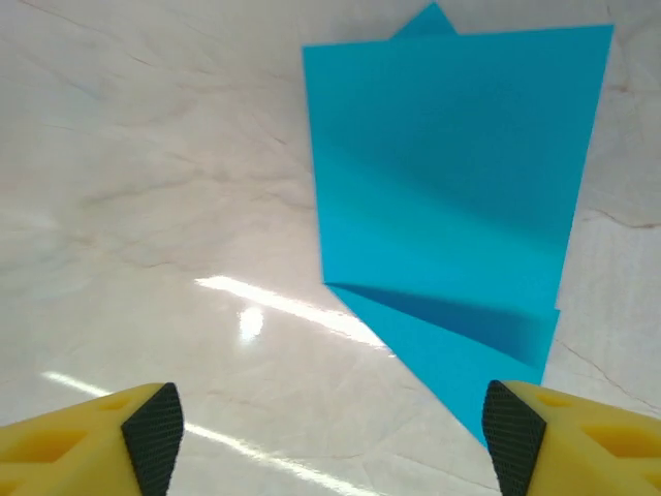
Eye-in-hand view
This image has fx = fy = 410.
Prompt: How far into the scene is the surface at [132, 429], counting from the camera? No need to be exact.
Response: 7 cm

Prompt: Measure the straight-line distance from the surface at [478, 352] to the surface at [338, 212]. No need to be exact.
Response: 9 cm

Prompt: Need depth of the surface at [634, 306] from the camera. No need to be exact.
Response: 17 cm

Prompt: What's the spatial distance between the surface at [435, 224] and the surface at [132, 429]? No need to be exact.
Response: 13 cm

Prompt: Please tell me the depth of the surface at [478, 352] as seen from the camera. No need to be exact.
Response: 18 cm

